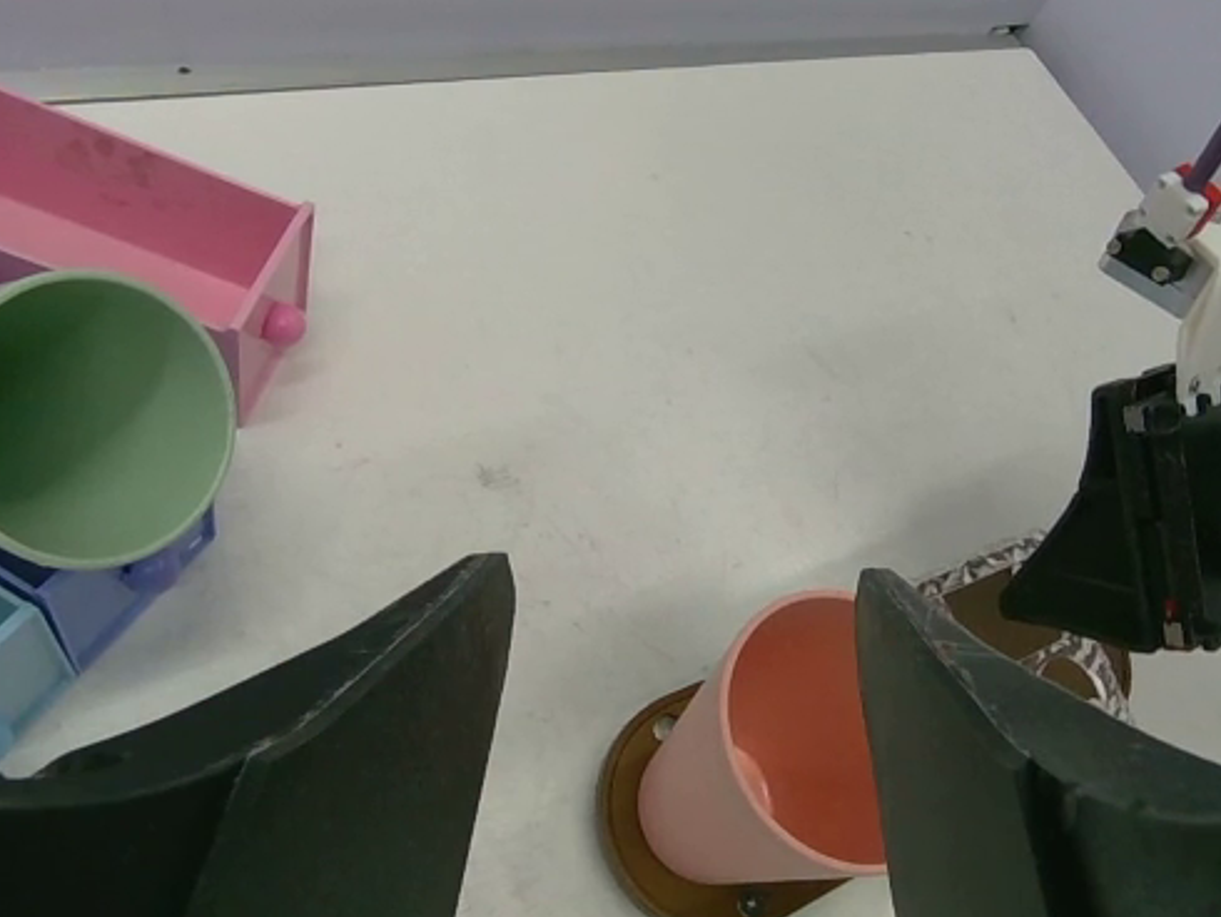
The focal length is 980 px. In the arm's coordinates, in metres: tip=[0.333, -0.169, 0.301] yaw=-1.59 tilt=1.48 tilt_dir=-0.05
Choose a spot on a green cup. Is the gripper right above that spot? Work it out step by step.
Green cup: at (78, 429)
Spot straight below the gripper: (433, 898)
Gap right in the picture ≈ -0.155 m
Gap up in the picture ≈ 0.127 m
Picture right, in the arm's axes = (cos(yaw), sin(yaw)) = (cos(-1.59), sin(-1.59)) = (-0.019, -1.000)
Picture up, in the arm's axes = (-sin(yaw), cos(yaw)) = (1.000, -0.019)
Move = gap right × picture right + gap up × picture up = -0.155 × (-0.019, -1.000) + 0.127 × (1.000, -0.019) = (0.130, 0.153) m
Target = tip + move = (0.333, -0.169) + (0.130, 0.153) = (0.463, -0.016) m
Distance to move = √(0.130² + 0.153²) = 0.201 m
Lined up (within 0.02 m)? 0.201 ≥ 0.02, so no
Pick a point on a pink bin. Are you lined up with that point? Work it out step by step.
Pink bin: at (33, 188)
Spot straight below the gripper: (433, 898)
Gap right in the picture ≈ -0.232 m
Gap up in the picture ≈ 0.278 m
Picture right, in the arm's axes = (cos(yaw), sin(yaw)) = (cos(-1.59), sin(-1.59)) = (-0.019, -1.000)
Picture up, in the arm's axes = (-sin(yaw), cos(yaw)) = (1.000, -0.019)
Move = gap right × picture right + gap up × picture up = -0.232 × (-0.019, -1.000) + 0.278 × (1.000, -0.019) = (0.282, 0.227) m
Target = tip + move = (0.333, -0.169) + (0.282, 0.227) = (0.615, 0.058) m
Distance to move = √(0.282² + 0.227²) = 0.362 m
Lined up (within 0.02 m)? 0.362 ≥ 0.02, so no
